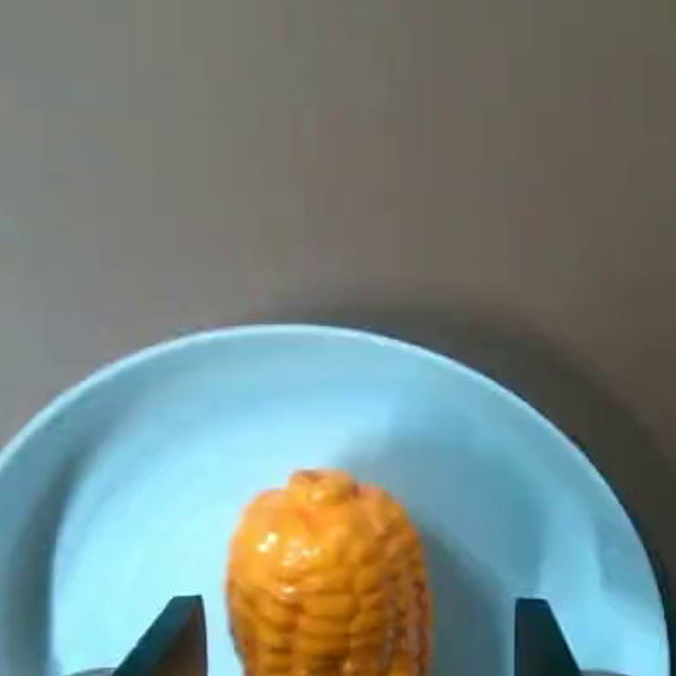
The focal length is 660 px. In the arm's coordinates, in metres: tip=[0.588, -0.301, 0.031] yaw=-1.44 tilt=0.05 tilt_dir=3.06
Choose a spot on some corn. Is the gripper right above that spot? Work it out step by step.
Corn: at (328, 622)
Where the gripper would land: (363, 615)
Error right in the picture ≈ -0.006 m
Error up in the picture ≈ 0.010 m
Picture right, in the arm's axes = (cos(yaw), sin(yaw)) = (cos(-1.44), sin(-1.44)) = (0.130, -0.991)
Picture up, in the arm's axes = (-sin(yaw), cos(yaw)) = (0.991, 0.130)
Move = error right × picture right + error up × picture up = -0.006 × (0.130, -0.991) + 0.010 × (0.991, 0.130) = (0.009, 0.007) m
New position = tip + move = (0.588, -0.301) + (0.009, 0.007) = (0.597, -0.294) m
Distance to move = √(0.009² + 0.007²) = 0.011 m
Lined up (within 0.02 m)? 0.011 < 0.02, so yes
